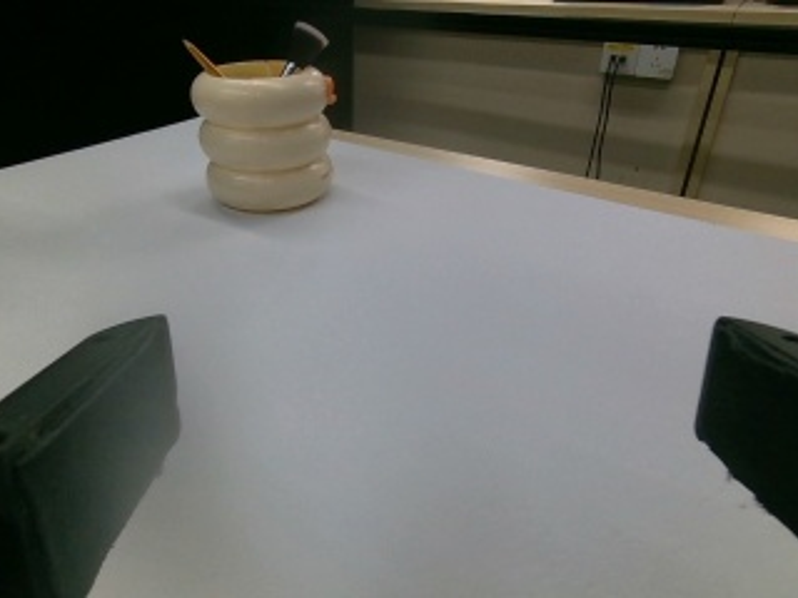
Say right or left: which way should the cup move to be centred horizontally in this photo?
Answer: right
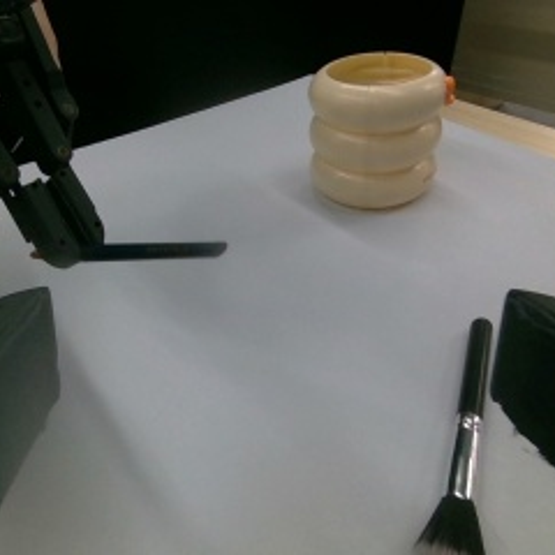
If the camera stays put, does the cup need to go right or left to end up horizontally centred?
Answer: left
